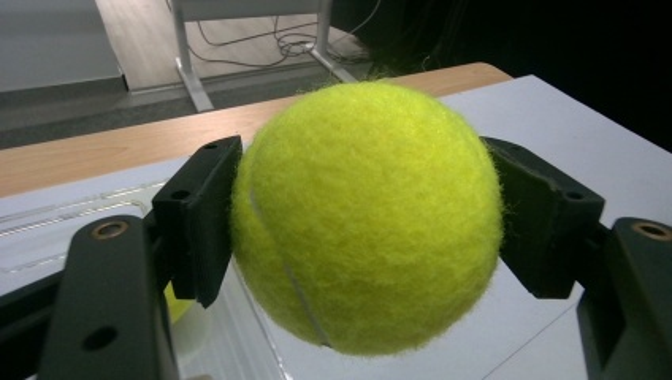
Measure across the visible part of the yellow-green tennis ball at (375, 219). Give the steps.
Real size ≈ 6.7 cm
Edges: (232, 219), (500, 219)
Apparent size = 500 - 232 = 268 px
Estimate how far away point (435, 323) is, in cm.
7.8
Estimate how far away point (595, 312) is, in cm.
7.2
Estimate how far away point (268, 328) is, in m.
0.234
